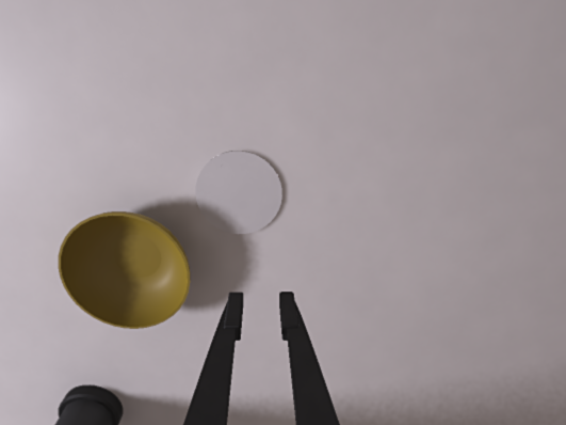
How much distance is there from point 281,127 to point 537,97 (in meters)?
0.272

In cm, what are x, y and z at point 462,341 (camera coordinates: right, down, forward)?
(24.4, 17.6, 52.7)

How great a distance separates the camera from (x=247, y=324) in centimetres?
51.0

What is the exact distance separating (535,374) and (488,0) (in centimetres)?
49.2

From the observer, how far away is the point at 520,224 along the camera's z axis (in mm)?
467

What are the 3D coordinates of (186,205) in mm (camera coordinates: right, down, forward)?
(-117, -8, 449)

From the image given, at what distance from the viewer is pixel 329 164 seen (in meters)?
0.436

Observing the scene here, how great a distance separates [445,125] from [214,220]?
11.03 inches

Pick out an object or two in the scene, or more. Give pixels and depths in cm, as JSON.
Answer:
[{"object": "coaster", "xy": [239, 192], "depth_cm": 44.0}, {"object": "bowl", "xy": [124, 269], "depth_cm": 47.3}]

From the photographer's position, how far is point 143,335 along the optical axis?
514 mm

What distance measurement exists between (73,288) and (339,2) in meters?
0.428

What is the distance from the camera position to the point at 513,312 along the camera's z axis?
51.2 centimetres

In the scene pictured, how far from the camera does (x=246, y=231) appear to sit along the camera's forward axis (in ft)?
1.502

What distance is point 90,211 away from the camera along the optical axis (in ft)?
1.472

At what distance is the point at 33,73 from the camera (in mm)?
393
